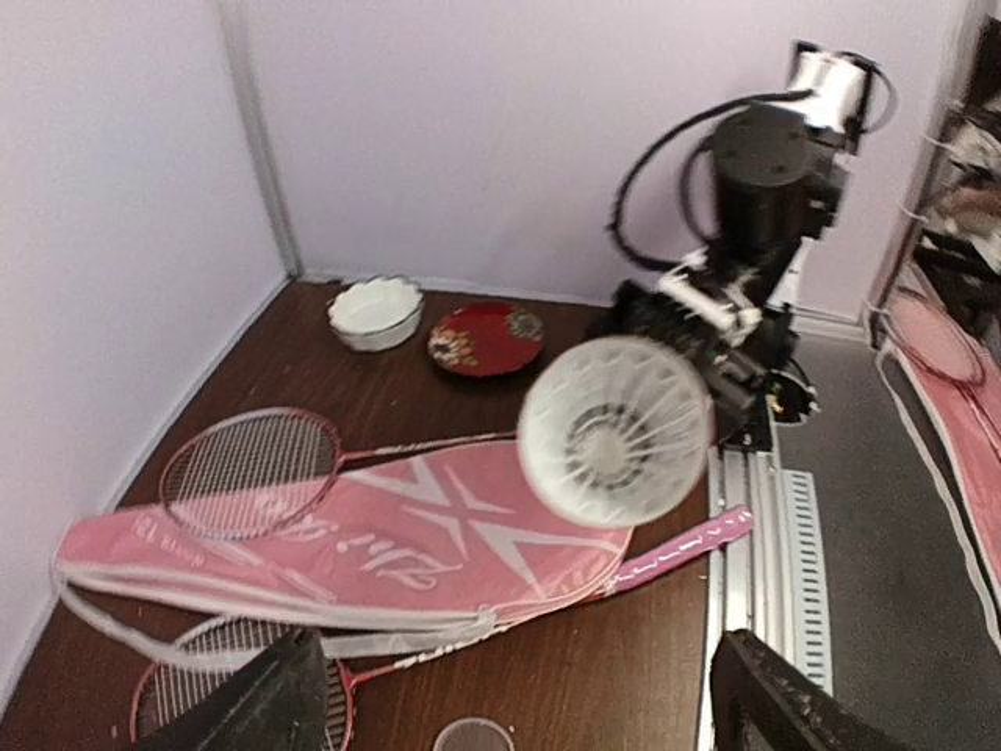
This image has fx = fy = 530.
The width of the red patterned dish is 15.6 centimeters.
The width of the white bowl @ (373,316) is 13.3 centimeters.
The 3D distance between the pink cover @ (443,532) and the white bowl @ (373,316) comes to 38.2 centimeters.
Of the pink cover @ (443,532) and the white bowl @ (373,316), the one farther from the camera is the white bowl.
